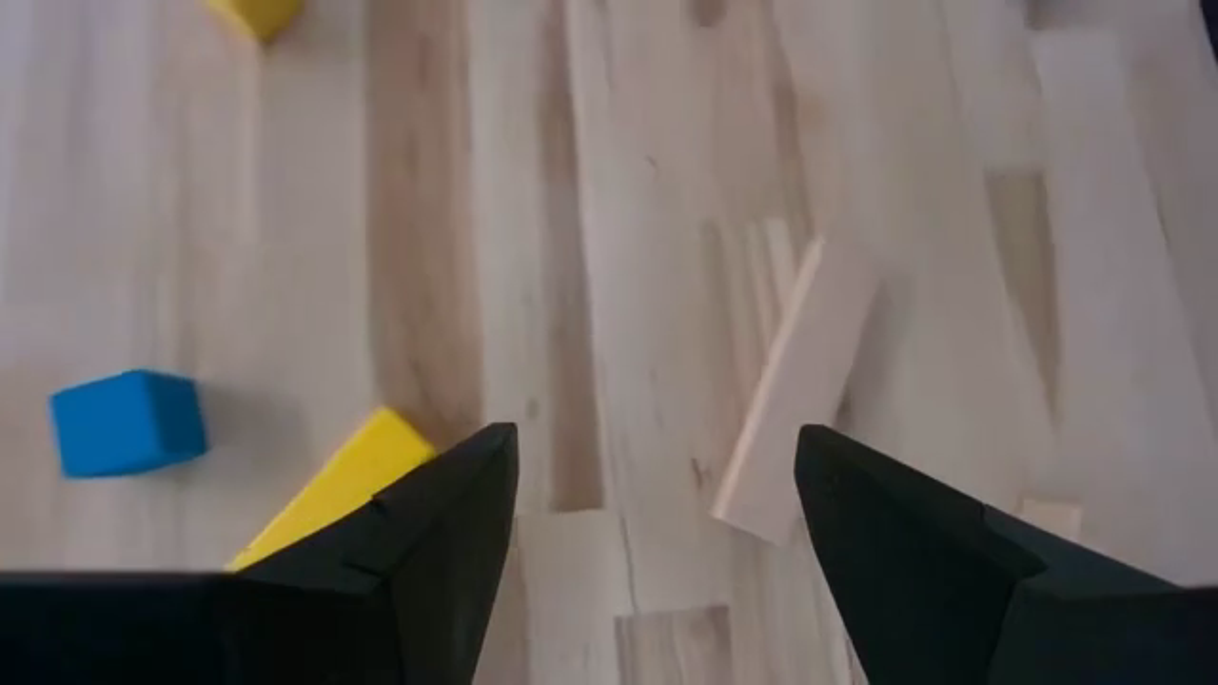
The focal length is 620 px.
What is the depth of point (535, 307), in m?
0.249
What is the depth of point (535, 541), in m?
0.232
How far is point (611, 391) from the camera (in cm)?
24.5
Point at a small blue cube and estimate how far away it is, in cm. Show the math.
Location: (128, 417)
Edge pixels: (118, 375), (138, 472)
Size in the image = sqrt((138 - 118)^2 + (472 - 375)^2) = 99 px
Real size: about 3.3 cm
Depth = focal length * real size / size in the image = 620 * 3.3 / 99 = 20.7 cm
